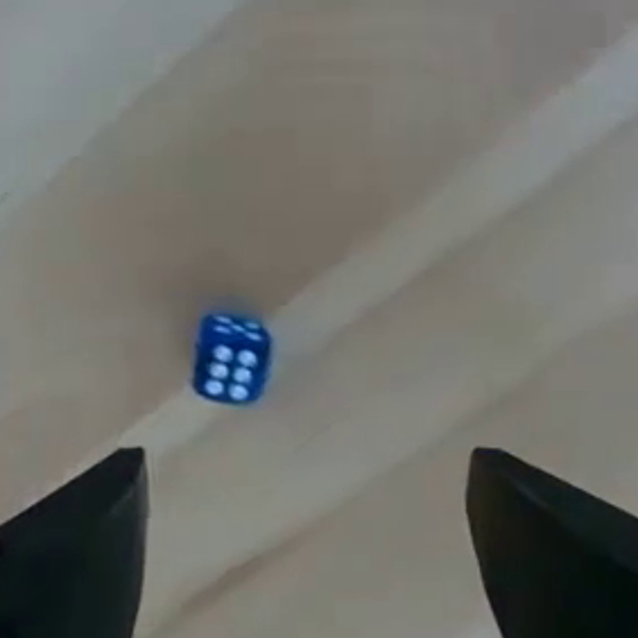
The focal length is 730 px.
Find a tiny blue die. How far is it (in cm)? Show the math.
Location: (227, 358)
Edges: (231, 313), (231, 403)
Size in the image = 403 - 313 = 90 px
Physical size ~ 1.8 cm
Distance = focal length * physical size / size in the image = 730 * 1.8 / 90 = 14.6 cm
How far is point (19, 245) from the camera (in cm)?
13.4
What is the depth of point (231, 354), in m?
0.141
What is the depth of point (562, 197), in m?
0.136
